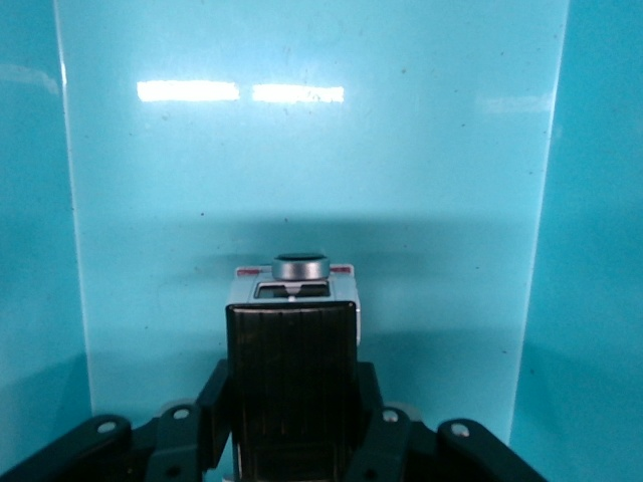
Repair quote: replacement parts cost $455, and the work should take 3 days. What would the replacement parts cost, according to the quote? The replacement parts would cost $455.
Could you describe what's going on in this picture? A black gripper reaches into a glossy light blue container. Right by the gripper is a whitish object with red patches and a round silver part, partly hidden from view. Light reflects off the shiny blue surface, which has small dark specks on it.
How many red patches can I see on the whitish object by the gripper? There are two red patches on it.
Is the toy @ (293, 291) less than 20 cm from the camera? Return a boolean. True
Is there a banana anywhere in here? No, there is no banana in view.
